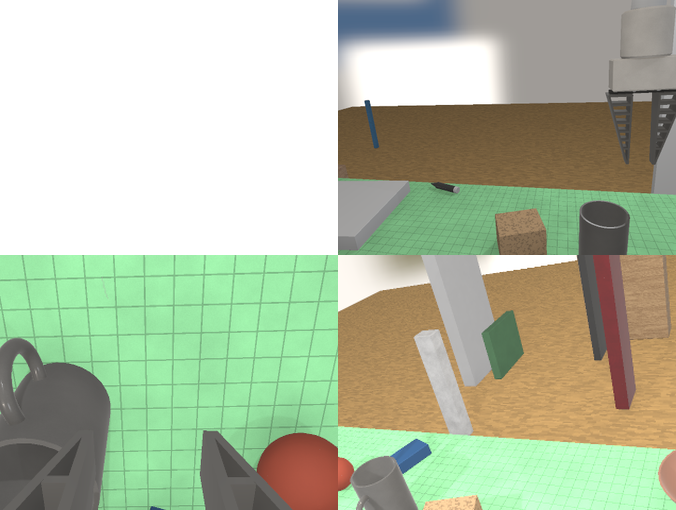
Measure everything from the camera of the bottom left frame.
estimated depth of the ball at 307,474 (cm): 27.7
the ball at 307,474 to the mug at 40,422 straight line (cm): 18.2
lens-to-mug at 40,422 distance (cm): 21.2
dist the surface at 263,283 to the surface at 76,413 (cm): 15.4
